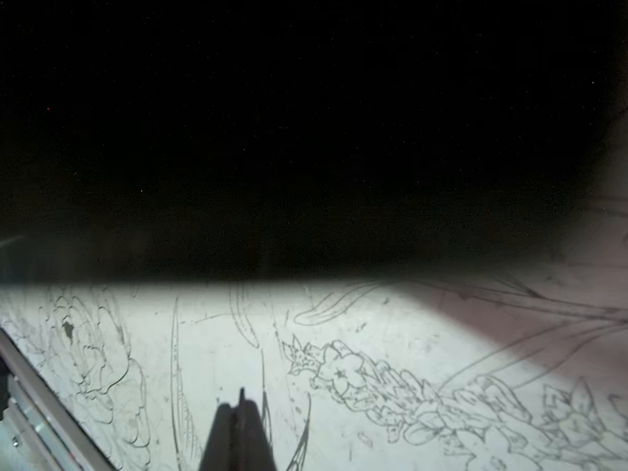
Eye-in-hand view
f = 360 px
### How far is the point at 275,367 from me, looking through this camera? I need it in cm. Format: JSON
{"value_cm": 16.4}

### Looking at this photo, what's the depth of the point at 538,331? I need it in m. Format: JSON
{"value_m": 0.120}

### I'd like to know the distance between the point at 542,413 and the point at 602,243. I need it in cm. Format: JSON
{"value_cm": 4.9}

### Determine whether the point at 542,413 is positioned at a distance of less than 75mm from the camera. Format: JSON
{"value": false}

